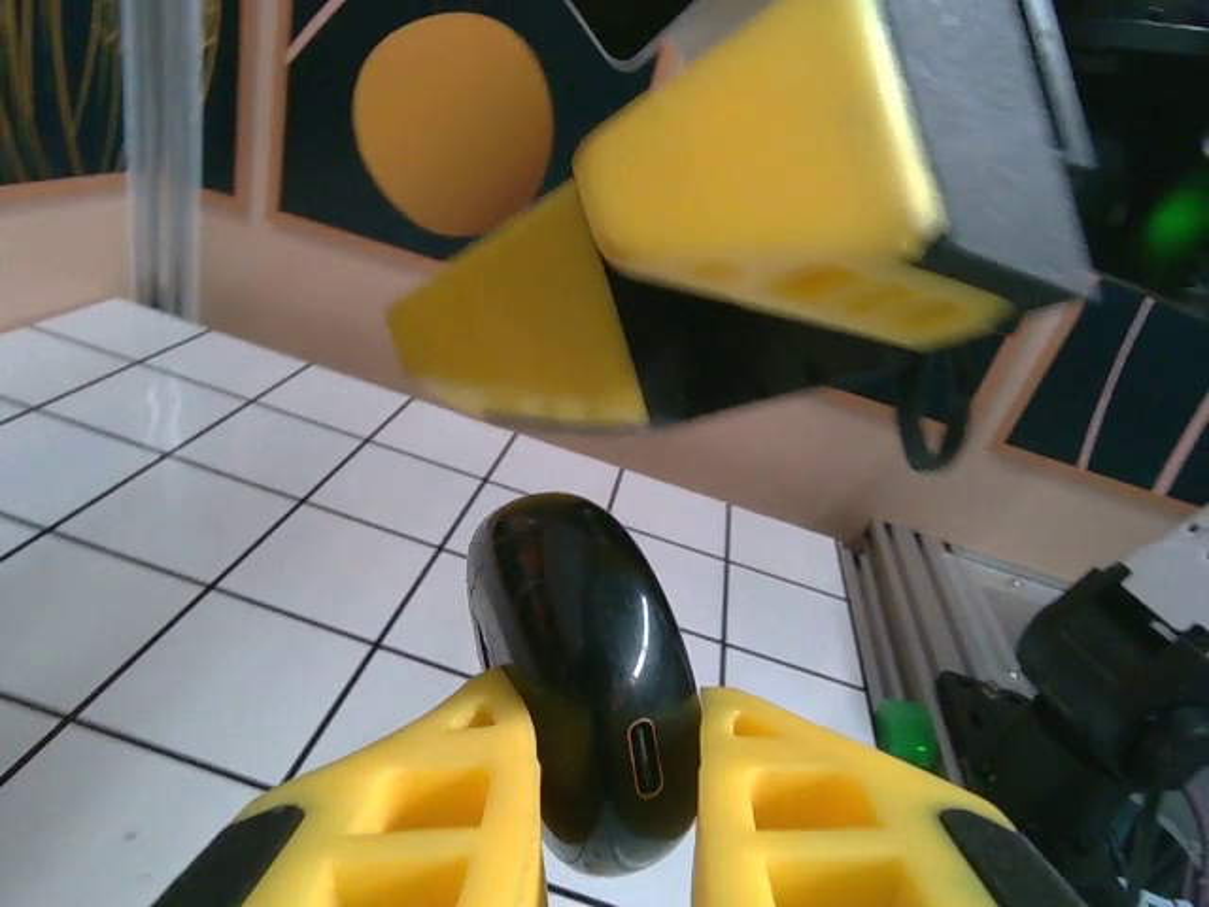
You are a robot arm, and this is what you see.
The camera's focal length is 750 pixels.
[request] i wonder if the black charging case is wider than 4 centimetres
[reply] nope
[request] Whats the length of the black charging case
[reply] 4.5 centimetres
